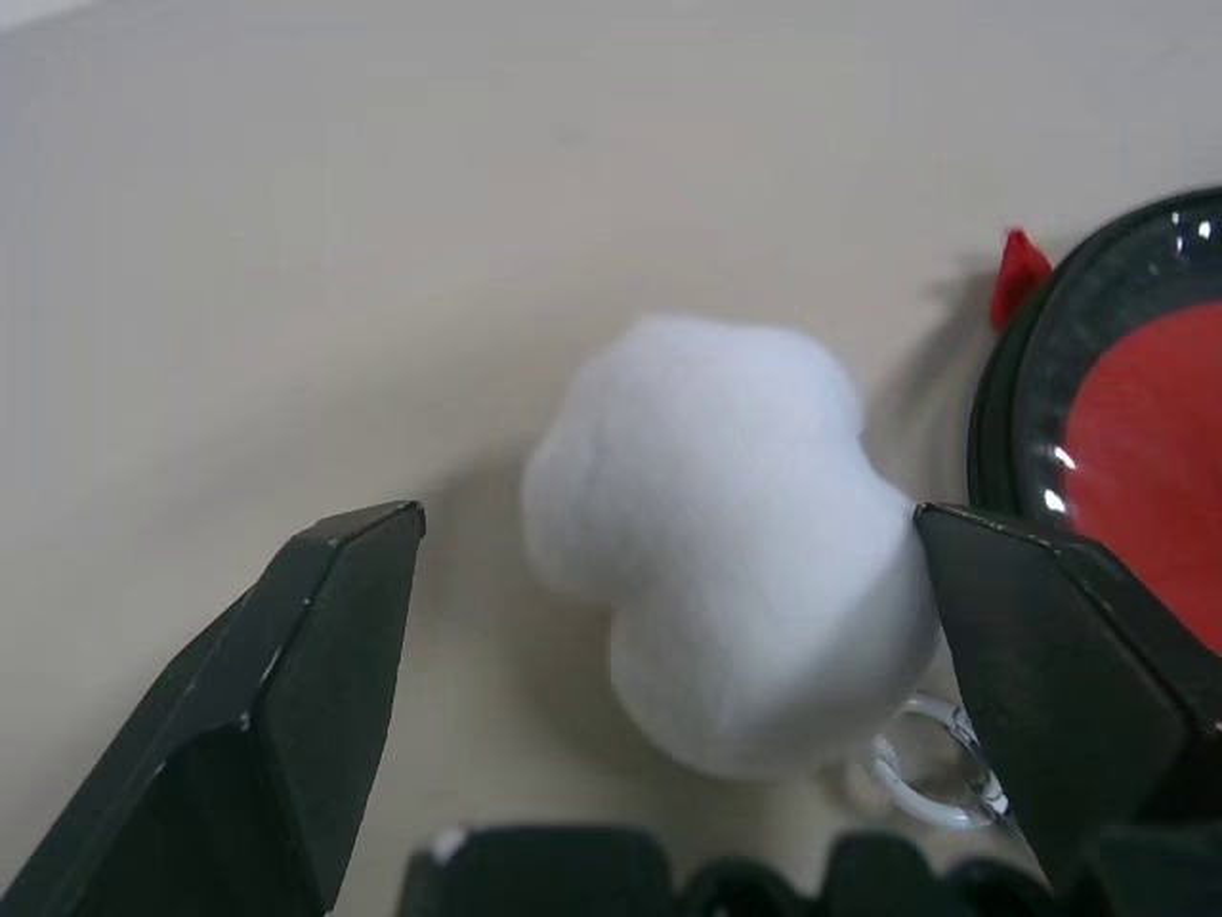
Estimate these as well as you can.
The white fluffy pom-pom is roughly 4.3 cm across.
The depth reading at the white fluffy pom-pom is 9.1 cm.
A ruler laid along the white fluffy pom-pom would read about 6.4 cm.
